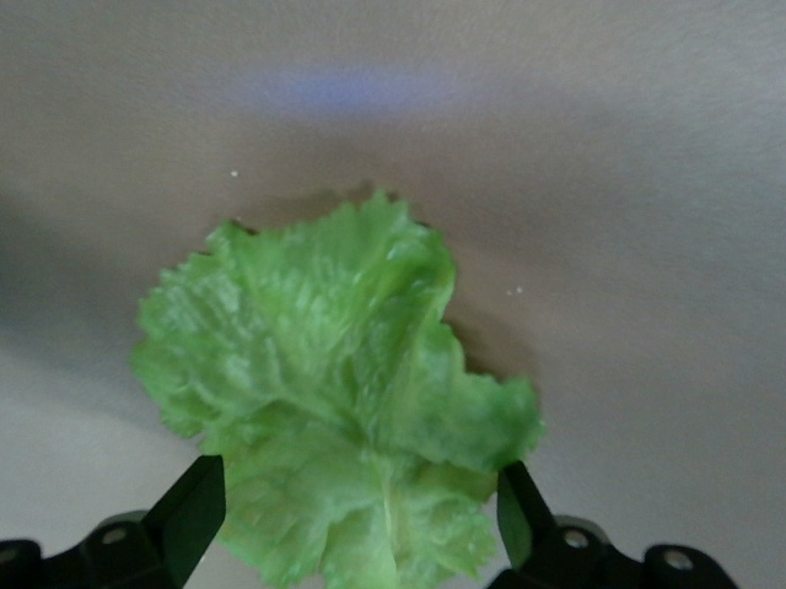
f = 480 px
The vertical component of the lettuce's offset from the gripper axis, in the wrist image, is 51 mm up.
Measured against the claw, the lettuce lies left.
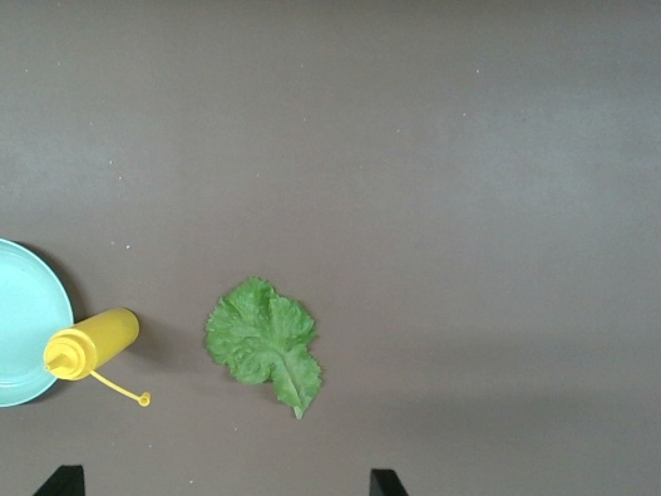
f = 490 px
Measured against the claw, the yellow squeeze bottle lies left.
